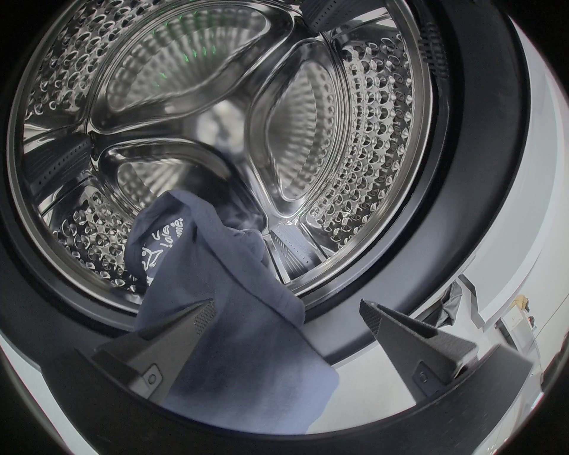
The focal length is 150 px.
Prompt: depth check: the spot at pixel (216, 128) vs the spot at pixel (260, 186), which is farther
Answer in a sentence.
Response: As for the spot at pixel (216, 128) and the spot at pixel (260, 186), the farther away is the spot at pixel (260, 186).

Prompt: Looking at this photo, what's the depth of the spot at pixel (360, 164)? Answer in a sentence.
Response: From where the picture was taken, the spot at pixel (360, 164) is about 0.273 m away.

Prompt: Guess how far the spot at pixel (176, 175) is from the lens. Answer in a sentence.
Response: Measured from the camera, the spot at pixel (176, 175) is 0.229 m away.

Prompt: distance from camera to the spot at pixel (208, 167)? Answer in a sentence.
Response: The distance from the camera to the spot at pixel (208, 167) is 0.239 m.

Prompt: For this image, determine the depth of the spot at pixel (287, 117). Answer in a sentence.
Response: The range from the camera to the spot at pixel (287, 117) is 0.242 m.

